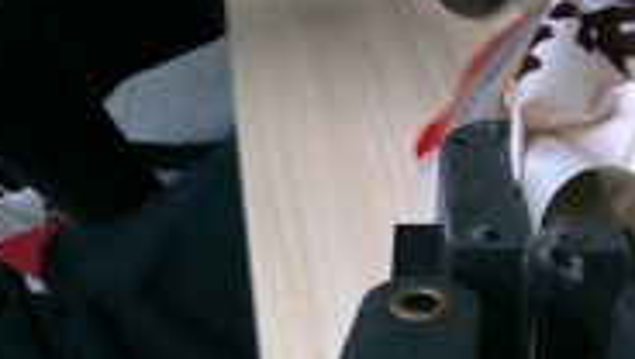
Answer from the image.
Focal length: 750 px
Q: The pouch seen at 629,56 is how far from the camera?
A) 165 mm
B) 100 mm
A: B
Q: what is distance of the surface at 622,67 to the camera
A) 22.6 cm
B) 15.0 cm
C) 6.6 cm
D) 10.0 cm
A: D
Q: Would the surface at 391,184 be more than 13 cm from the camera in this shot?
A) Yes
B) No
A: A
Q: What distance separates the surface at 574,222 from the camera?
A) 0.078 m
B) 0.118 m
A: A
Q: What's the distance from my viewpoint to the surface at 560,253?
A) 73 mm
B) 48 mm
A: A
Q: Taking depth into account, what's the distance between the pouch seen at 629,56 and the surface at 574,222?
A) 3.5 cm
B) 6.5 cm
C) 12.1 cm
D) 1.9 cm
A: A
